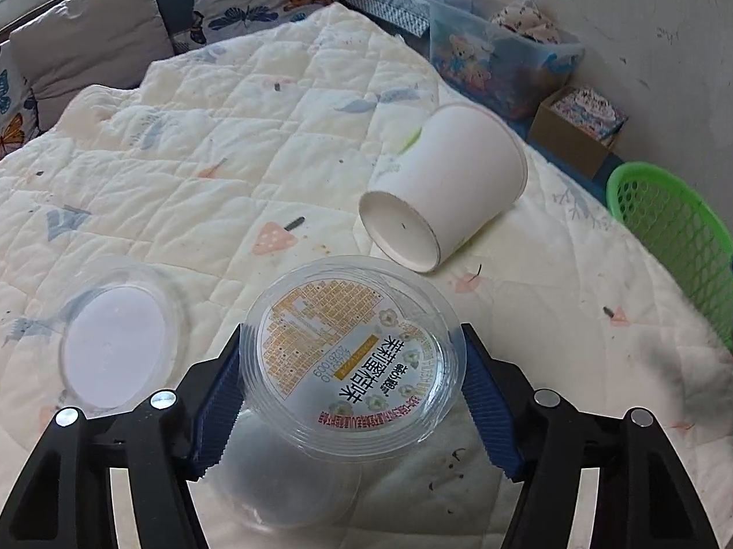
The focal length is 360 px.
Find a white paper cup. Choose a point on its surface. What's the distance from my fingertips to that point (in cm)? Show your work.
Where the fingertips would meet: at (350, 331), depth ≈ 13.1 cm
White paper cup: at (463, 170), depth ≈ 17.0 cm
Ahead = object depth − fingertip depth = 17.0 − 13.1 = 3.9 cm
Right of the fingertips ≈ 5.6 cm
Down from the fingertips ≈ -6.9 cm
Distance = √(ahead² + right² + down²) = √(3.9² + 5.6² + (-6.9)²) = 9.7 cm
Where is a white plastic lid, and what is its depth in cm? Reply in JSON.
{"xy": [351, 347], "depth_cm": 10.5}
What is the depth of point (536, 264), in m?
0.202
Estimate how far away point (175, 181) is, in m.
0.242
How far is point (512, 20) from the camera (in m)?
0.773
